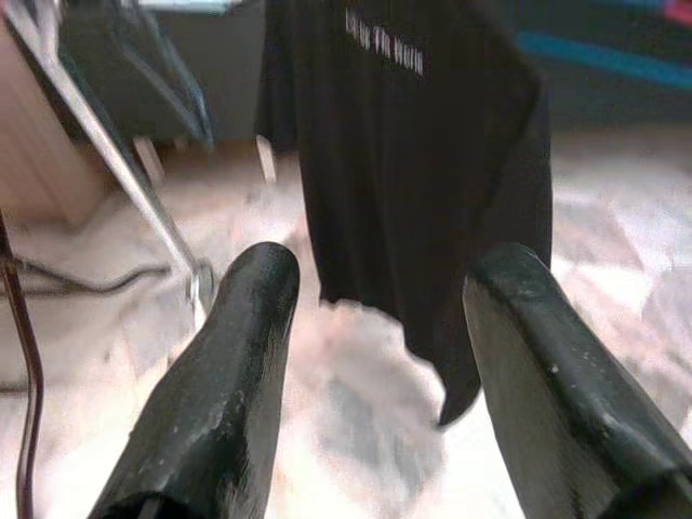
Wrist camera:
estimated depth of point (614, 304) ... 95.5 cm
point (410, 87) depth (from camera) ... 35.1 cm
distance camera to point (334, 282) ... 64.9 cm
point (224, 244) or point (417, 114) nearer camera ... point (417, 114)
